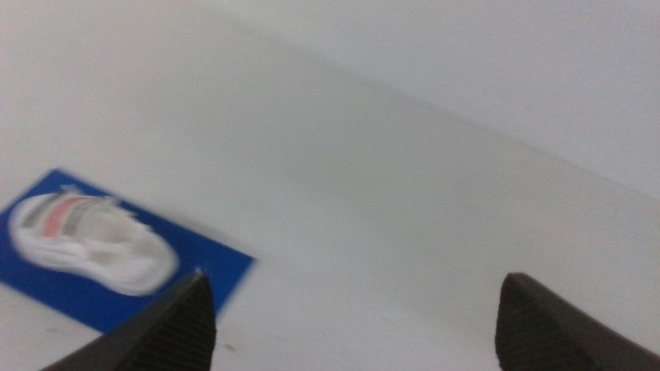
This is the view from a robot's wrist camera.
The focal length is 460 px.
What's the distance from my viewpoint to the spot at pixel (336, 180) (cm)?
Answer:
45
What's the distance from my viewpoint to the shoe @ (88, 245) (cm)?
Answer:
32
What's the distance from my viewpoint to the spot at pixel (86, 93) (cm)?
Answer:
48
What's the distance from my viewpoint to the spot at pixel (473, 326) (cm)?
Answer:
37
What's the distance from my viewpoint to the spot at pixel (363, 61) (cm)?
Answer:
55
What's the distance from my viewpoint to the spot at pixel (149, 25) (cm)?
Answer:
57
